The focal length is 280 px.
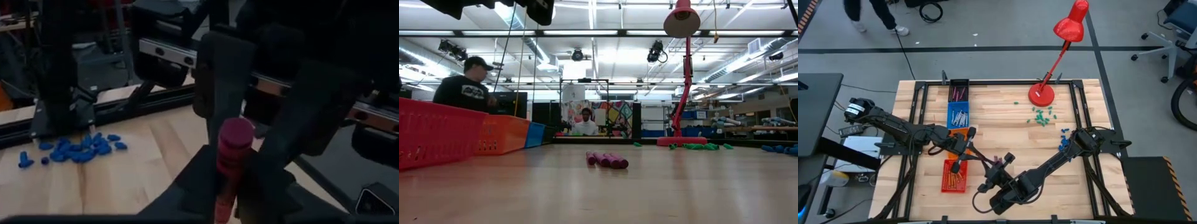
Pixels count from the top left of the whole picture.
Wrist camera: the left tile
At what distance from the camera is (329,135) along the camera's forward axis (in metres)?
0.148

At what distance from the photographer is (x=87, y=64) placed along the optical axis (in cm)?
274.3

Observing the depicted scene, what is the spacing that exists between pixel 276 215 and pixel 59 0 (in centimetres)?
45.3

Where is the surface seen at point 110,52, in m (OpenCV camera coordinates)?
(-0.928, -0.625, 2.957)

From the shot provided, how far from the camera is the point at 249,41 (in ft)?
0.520

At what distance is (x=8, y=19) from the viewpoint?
2388 mm

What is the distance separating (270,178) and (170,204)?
0.029m

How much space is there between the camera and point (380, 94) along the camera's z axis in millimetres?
150

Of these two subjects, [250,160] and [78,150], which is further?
[78,150]

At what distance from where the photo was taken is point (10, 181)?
47.3 centimetres

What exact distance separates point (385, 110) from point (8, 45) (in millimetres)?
3182

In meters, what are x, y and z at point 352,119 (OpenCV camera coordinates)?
(0.088, 0.004, 0.159)

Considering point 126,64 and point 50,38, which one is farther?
point 126,64

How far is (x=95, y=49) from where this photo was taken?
2.882 metres

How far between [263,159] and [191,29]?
0.364 ft

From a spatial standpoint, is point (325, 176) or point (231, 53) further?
point (325, 176)

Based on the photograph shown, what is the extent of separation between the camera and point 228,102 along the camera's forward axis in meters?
0.136
